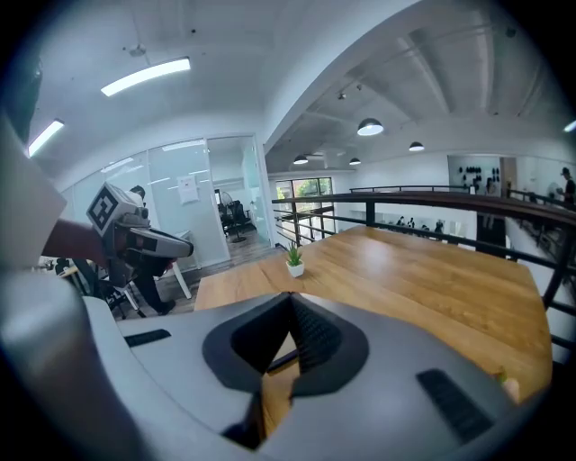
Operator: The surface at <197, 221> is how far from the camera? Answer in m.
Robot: It's roughly 2.13m from the lens.
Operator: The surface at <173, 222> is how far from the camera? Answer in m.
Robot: It's roughly 1.93m from the lens.
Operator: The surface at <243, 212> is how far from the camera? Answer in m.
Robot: It's roughly 4.29m from the lens.
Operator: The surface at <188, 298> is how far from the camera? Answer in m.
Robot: It's roughly 1.40m from the lens.
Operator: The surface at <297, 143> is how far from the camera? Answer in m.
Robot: It's roughly 4.66m from the lens.
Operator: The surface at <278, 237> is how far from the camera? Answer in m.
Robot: It's roughly 2.89m from the lens.
